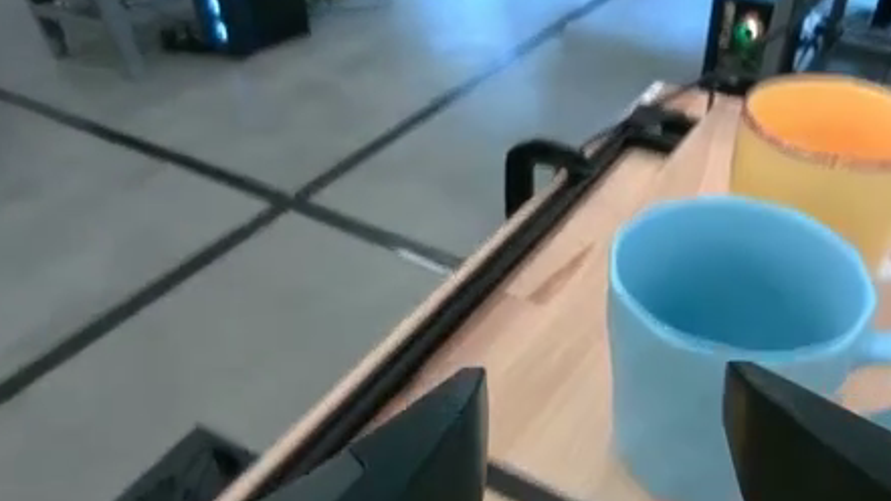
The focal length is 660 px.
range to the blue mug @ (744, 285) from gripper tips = 163 millimeters.
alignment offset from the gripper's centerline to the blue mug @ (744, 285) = Right by 68 millimeters, down by 34 millimeters.
